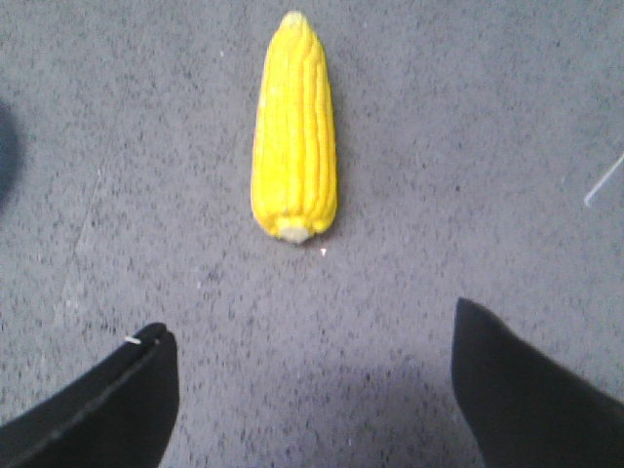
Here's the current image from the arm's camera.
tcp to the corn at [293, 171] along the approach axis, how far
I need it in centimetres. Approx. 16.5 centimeters
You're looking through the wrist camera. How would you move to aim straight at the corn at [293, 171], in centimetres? 1.3 centimeters to the left / 0.3 centimeters up
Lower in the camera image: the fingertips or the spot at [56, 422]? The spot at [56, 422]
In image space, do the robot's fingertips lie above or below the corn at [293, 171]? Below
